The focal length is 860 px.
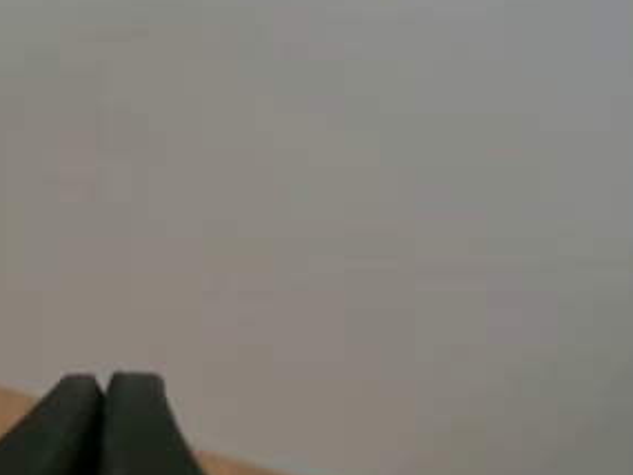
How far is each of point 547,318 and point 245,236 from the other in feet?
0.587

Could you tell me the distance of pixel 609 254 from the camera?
495mm

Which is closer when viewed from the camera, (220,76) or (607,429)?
(220,76)

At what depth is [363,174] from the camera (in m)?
0.466

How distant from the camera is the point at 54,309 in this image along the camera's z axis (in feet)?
1.653

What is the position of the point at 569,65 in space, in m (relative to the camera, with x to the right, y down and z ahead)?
(0.124, -0.086, 0.440)

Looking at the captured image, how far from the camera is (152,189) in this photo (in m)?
0.466

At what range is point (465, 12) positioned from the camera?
42.4 cm

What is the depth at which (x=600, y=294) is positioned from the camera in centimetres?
50.8

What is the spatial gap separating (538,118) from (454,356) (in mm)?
152

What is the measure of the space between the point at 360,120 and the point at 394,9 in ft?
0.197

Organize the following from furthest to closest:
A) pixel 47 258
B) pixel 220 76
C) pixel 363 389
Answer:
pixel 363 389, pixel 47 258, pixel 220 76

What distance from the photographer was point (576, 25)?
430mm

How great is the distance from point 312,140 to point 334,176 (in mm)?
24

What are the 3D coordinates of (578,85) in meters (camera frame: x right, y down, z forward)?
(0.130, -0.077, 0.445)

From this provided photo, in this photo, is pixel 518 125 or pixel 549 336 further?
pixel 549 336

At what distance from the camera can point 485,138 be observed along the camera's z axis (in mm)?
458

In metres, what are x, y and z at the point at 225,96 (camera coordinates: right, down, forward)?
(-0.048, -0.073, 0.441)

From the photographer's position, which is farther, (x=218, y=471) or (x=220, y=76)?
(x=218, y=471)

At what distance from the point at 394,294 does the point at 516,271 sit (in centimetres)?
6.8

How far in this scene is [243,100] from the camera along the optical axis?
0.443 meters

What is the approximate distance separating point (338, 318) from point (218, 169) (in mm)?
116

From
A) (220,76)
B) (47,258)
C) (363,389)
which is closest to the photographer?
(220,76)
